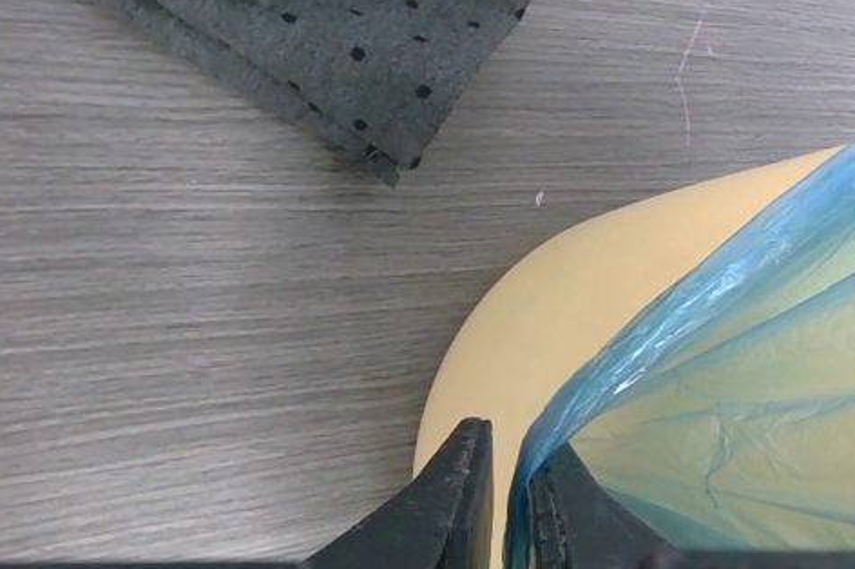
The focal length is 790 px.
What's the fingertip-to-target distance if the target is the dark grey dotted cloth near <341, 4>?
6.0 inches
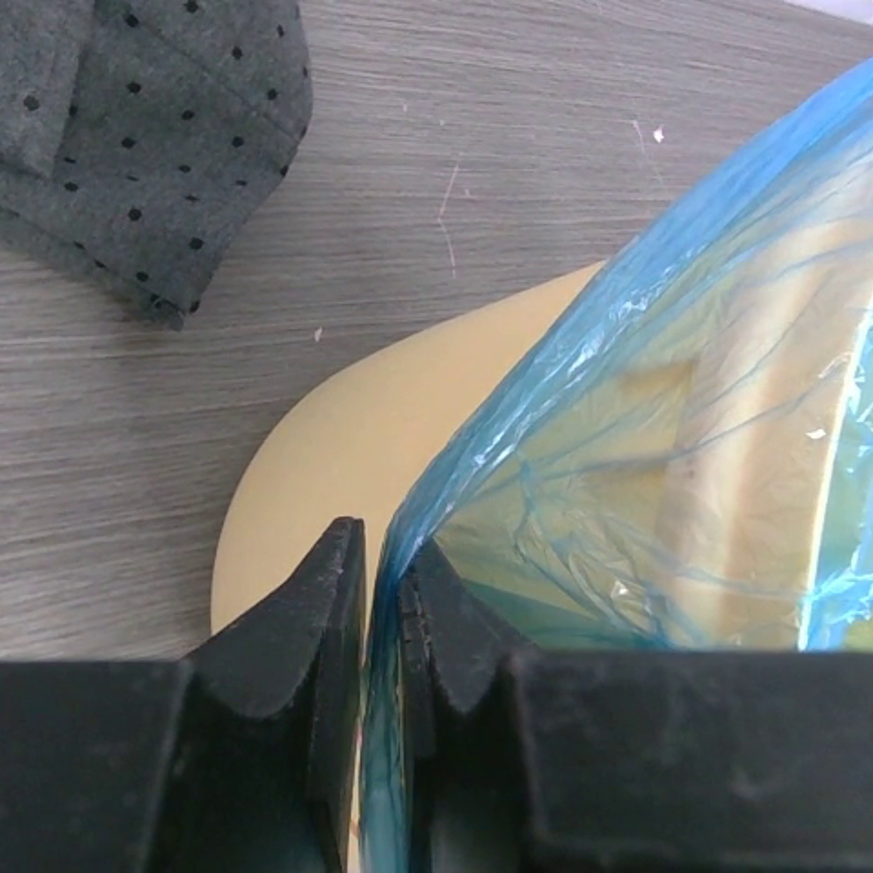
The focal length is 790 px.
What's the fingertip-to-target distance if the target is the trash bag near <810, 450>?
3.0 inches
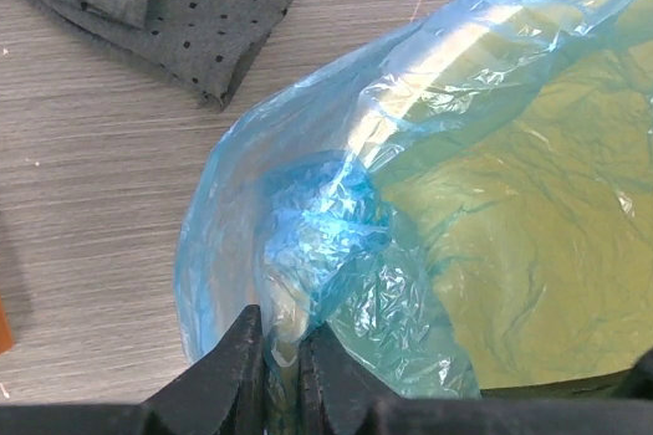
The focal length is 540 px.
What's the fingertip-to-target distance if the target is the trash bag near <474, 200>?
8.7 inches
